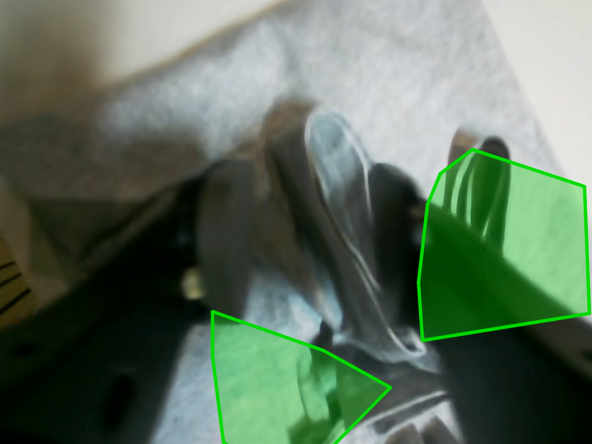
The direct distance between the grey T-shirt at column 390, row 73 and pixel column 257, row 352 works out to 14.0 centimeters.
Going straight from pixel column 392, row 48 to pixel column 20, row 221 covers 18.5 centimeters.
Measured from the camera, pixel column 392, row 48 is 18.1 centimeters away.
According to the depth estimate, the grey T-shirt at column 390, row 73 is 18.0 centimeters from the camera.
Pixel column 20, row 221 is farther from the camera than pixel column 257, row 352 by 2.2 centimeters.
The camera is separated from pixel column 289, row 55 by 17.8 centimeters.
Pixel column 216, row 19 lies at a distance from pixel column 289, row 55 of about 4.2 centimeters.
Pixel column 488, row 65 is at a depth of 19.0 centimeters.
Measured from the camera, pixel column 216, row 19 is 18.5 centimeters away.
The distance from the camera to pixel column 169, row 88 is 17.3 centimeters.
